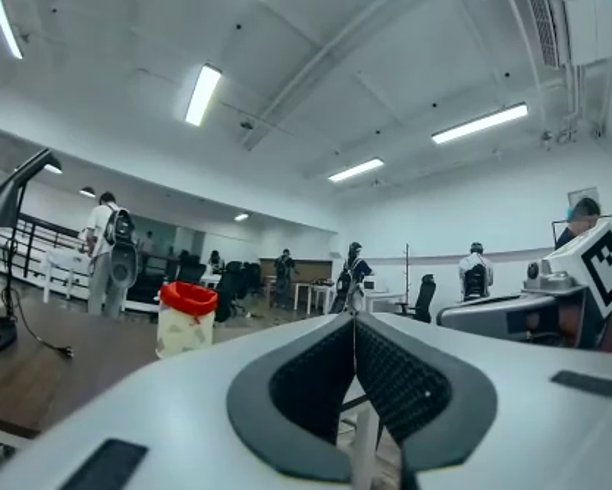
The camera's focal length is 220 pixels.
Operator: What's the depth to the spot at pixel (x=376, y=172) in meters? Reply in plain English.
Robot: Close to 4.36 m.
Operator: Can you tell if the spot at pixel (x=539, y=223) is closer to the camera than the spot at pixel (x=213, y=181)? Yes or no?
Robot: Yes.
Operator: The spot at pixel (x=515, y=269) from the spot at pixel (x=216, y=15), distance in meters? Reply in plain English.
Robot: ~5.37 m
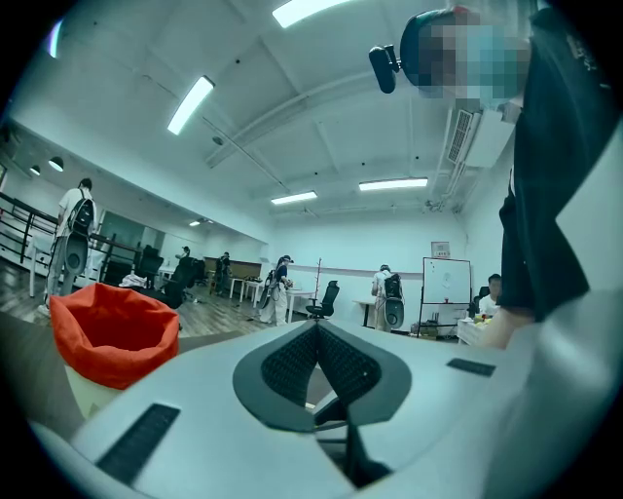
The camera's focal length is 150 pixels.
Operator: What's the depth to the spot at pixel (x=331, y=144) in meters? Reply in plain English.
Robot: Close to 2.39 m.
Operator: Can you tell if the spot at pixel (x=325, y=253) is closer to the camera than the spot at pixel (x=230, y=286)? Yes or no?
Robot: Yes.
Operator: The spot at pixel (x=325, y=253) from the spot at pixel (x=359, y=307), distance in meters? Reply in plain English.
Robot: ~1.70 m
